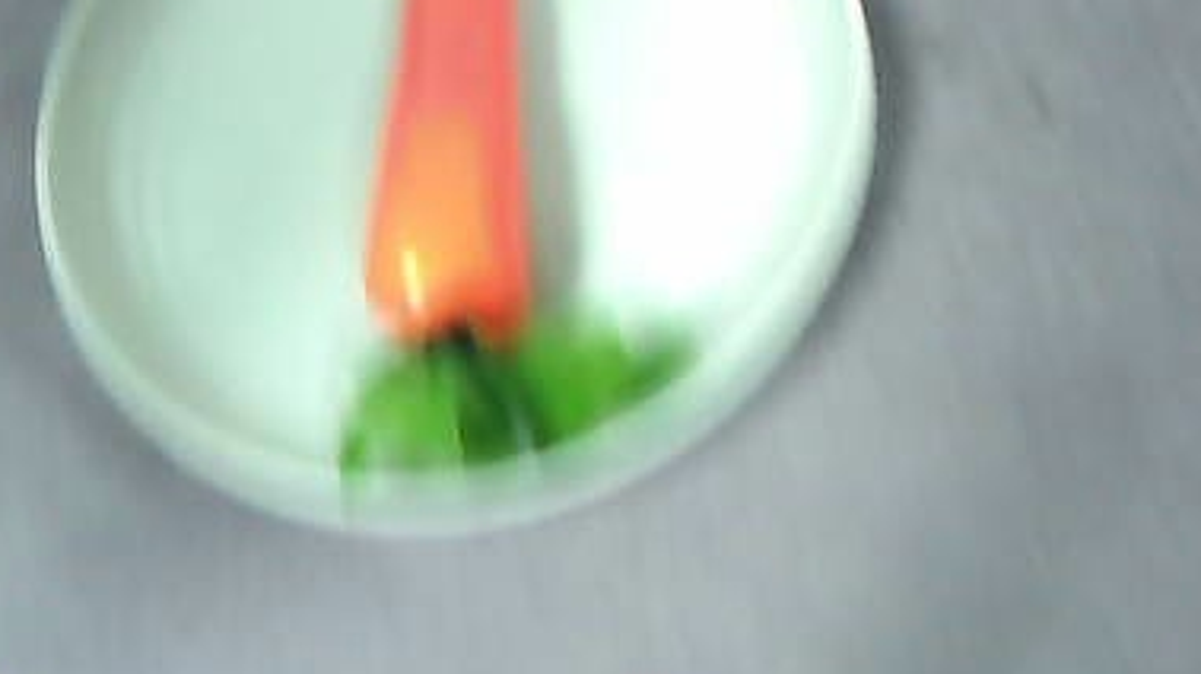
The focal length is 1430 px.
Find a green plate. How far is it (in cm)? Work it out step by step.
Location: (694, 39)
Endpoints: (36, 163), (868, 163)
Apparent size = 868 - 36 = 832 px
Physical size ≈ 20.1 cm
Depth = focal length · physical size / apparent size = 1430 · 20.1 / 832 = 34.5 cm
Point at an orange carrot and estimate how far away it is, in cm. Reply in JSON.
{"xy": [449, 246], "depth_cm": 30.9}
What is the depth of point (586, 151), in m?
0.350
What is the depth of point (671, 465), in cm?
33.2
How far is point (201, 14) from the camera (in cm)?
37.8
